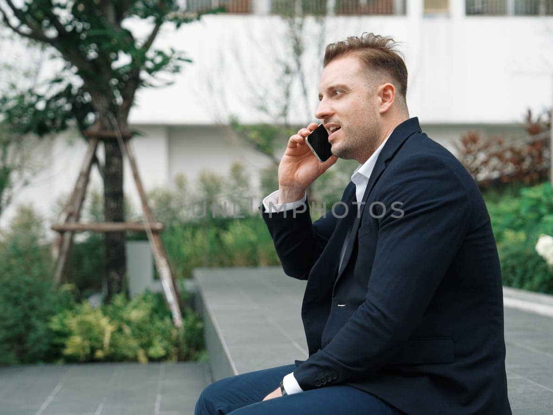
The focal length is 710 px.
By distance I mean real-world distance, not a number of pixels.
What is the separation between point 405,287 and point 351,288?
0.25 m

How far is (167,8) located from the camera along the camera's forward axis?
7197 mm

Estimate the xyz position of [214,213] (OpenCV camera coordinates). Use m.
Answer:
(-1.09, 0.10, 12.62)

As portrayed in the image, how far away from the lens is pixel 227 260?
35.5ft

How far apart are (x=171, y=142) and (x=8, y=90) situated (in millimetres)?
5994

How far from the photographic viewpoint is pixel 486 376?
5.72 feet

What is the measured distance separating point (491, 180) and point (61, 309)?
880 centimetres

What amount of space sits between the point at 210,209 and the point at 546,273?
7.18 meters

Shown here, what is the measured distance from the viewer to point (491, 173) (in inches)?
529

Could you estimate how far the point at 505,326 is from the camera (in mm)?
5042

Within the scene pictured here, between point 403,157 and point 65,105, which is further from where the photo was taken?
point 65,105

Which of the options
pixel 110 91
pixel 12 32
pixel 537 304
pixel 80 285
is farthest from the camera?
pixel 12 32

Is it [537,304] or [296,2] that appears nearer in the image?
[537,304]

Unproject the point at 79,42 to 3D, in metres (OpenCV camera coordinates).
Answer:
(-1.98, -1.66, 7.24)

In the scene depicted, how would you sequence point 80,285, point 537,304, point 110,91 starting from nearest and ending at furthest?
point 537,304, point 110,91, point 80,285

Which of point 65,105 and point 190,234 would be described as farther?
point 190,234

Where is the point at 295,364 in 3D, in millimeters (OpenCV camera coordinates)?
(58, 471, 2136)

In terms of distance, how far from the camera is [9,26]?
690 centimetres

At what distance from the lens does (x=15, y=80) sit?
37.1ft

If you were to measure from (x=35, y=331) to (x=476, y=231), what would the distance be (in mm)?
5425

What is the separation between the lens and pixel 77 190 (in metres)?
7.48

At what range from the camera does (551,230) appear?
250 inches

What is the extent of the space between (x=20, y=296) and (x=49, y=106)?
2.46 meters
